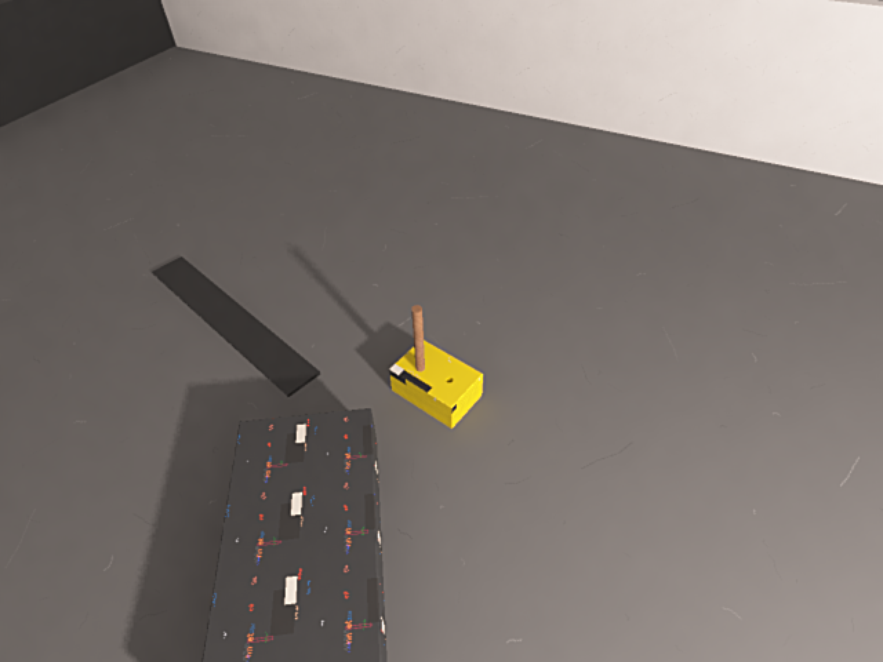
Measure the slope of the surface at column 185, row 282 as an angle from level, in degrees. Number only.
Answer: 0
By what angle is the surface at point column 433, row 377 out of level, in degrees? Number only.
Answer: 0
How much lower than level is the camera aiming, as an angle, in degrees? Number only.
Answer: 46
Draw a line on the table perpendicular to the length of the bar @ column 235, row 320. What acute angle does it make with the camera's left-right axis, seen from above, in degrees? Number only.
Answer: 46
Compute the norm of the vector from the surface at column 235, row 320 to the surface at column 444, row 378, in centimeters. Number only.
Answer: 21.5
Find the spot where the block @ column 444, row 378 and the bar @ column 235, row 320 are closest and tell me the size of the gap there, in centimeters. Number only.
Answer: 6.4
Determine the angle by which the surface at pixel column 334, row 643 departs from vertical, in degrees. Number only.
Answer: 90
